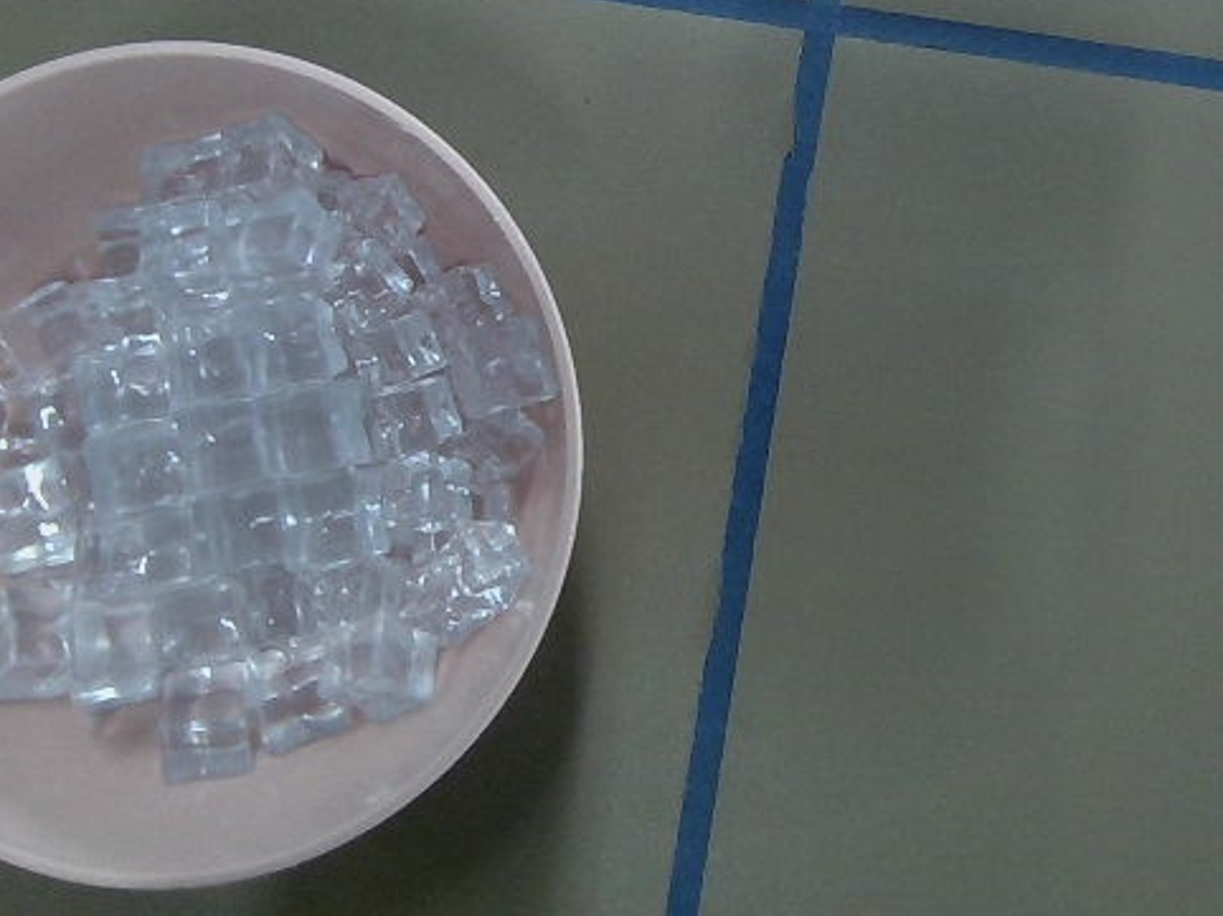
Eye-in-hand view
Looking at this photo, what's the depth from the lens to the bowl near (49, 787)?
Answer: 30.1 cm, roughly.
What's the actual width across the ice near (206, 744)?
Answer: About 2.3 cm, judging by the image.
